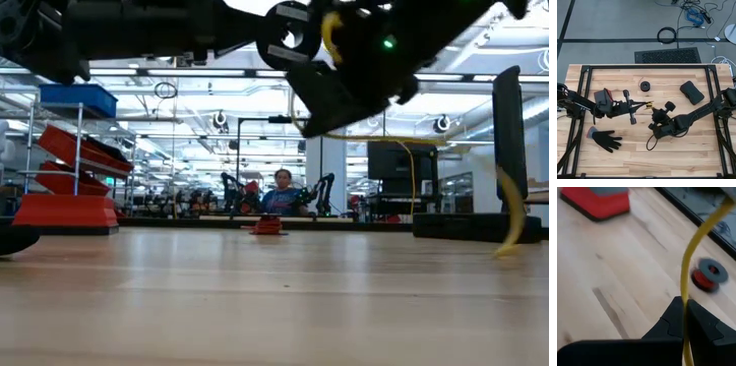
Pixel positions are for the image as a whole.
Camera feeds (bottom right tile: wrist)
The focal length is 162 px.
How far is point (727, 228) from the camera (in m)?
2.593
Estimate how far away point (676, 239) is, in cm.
39.6
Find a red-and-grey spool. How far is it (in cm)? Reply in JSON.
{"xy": [709, 276], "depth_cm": 29.5}
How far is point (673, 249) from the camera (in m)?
0.365
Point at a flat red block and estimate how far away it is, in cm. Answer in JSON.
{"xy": [595, 199], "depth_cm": 30.4}
